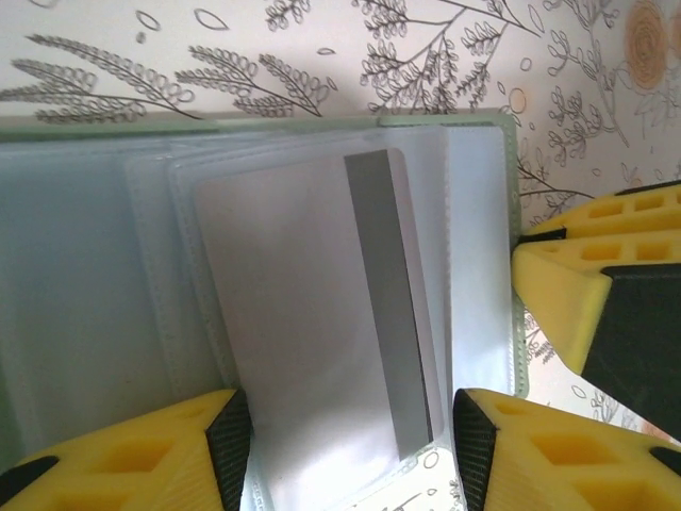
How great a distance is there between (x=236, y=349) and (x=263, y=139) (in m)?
0.051

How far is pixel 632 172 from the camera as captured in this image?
0.193 m

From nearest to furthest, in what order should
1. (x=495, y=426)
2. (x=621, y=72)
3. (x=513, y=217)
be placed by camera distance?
1. (x=495, y=426)
2. (x=513, y=217)
3. (x=621, y=72)

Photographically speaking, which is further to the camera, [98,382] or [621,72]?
[621,72]

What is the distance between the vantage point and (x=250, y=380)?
0.101 meters

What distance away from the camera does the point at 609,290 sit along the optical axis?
106mm

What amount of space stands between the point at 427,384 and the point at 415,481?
3.7cm

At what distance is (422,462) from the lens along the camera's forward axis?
0.138 meters

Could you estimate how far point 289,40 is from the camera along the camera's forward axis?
0.102 m

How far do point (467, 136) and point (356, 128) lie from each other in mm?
39

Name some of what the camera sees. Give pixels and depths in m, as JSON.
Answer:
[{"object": "card holder", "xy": [85, 266], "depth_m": 0.083}, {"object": "pale credit card", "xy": [298, 319], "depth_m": 0.104}]

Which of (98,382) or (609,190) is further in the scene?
(609,190)

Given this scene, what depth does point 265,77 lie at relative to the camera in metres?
0.099

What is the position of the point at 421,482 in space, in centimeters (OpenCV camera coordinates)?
(2.6, 7.7, 13.9)

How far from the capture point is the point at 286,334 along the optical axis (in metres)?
0.103

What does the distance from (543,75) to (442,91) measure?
0.172ft

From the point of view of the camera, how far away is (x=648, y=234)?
114mm

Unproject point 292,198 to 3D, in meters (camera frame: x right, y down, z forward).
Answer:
(-0.013, -0.014, 0.101)
